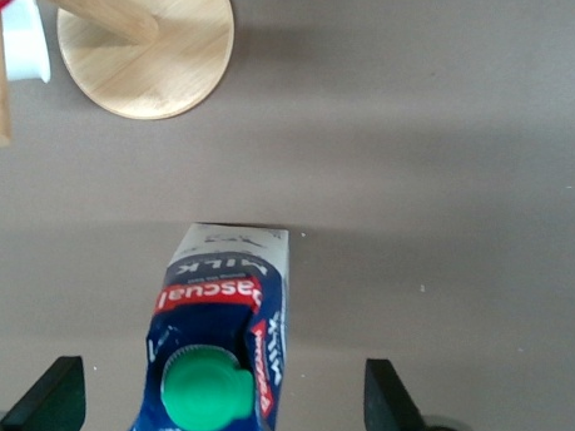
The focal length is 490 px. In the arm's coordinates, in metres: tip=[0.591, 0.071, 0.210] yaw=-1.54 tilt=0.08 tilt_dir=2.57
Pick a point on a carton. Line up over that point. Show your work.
Carton: pixel (221, 373)
Going straight down, the gripper lands at: (230, 356)
Error right in the image ≈ -0.003 m
Error up in the image ≈ -0.006 m
Image right, in the arm's axes = (cos(yaw), sin(yaw)) = (cos(-1.54), sin(-1.54)) = (0.031, -1.000)
Image up, in the arm's axes = (-sin(yaw), cos(yaw)) = (1.000, 0.031)
Move = error right × image right + error up × image up = -0.003 × (0.031, -1.000) + (-0.006) × (1.000, 0.031) = (-0.006, 0.003) m
Target = tip + move = (0.591, 0.071) + (-0.006, 0.003) = (0.585, 0.074) m
Distance to move = √((-0.006)² + 0.003²) = 0.007 m
Lined up before the move (within 0.02 m)? 0.007 < 0.02, so yes
